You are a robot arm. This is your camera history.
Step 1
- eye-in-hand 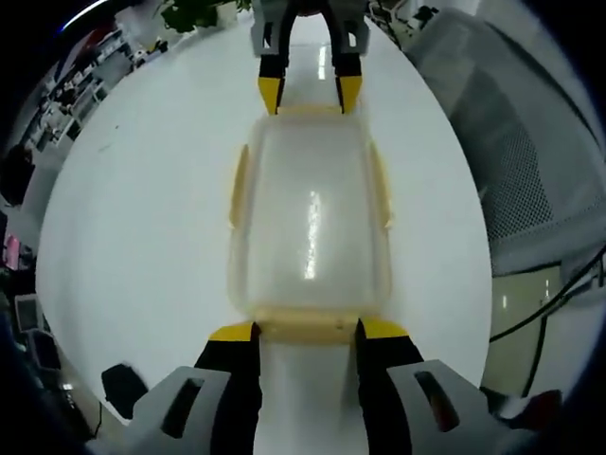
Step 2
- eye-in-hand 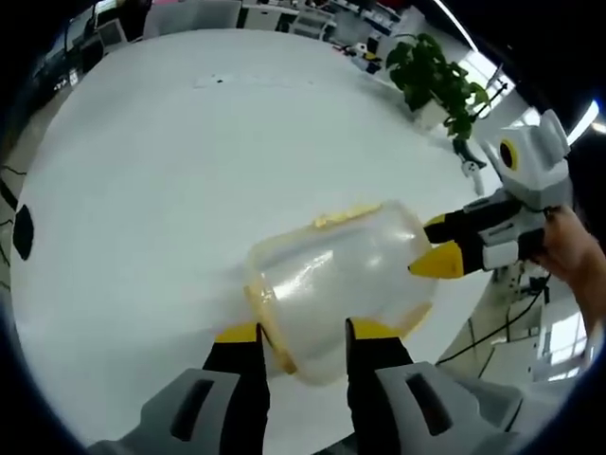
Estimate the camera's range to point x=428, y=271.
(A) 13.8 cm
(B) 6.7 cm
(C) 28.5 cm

A

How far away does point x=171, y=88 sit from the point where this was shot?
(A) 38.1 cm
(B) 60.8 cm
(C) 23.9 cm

C

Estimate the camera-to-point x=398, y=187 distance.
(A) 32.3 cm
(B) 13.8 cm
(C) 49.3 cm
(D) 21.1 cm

A

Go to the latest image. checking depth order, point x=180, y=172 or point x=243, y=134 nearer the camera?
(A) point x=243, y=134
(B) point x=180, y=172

B

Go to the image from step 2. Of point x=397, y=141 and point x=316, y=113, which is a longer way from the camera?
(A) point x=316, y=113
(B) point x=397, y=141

B

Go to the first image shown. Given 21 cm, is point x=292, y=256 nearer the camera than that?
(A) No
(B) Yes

B

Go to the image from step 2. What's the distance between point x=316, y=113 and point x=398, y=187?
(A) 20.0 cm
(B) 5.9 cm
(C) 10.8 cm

A

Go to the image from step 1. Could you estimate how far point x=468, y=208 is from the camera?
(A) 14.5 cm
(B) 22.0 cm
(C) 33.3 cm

A

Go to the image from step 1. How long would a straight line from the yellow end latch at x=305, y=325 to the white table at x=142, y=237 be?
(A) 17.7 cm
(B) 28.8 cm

A

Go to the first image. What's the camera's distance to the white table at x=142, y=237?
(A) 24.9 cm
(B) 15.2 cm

B

